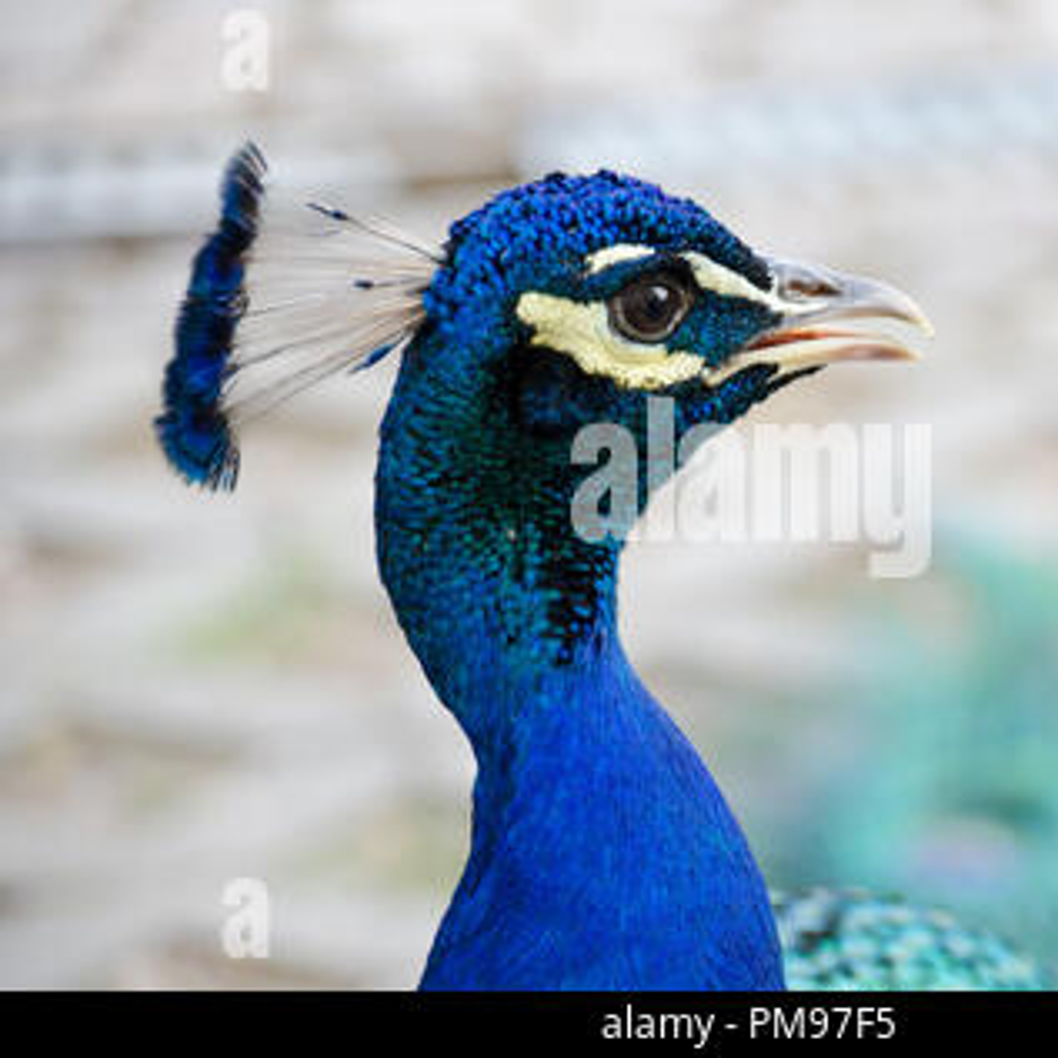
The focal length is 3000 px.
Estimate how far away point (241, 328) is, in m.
0.56
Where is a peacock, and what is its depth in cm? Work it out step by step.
Pixel: (545, 565)
Edge pixels: (251, 145), (739, 986)
Size in the image = √((739 − 251)² + (986 − 145)²) = 972 px
Actual size ≈ 18.5 cm
Depth = focal length × actual size ÷ size in the image = 3000 × 18.5 ÷ 972 = 57.1 cm
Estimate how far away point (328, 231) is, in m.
0.56
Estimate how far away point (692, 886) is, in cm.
57.1
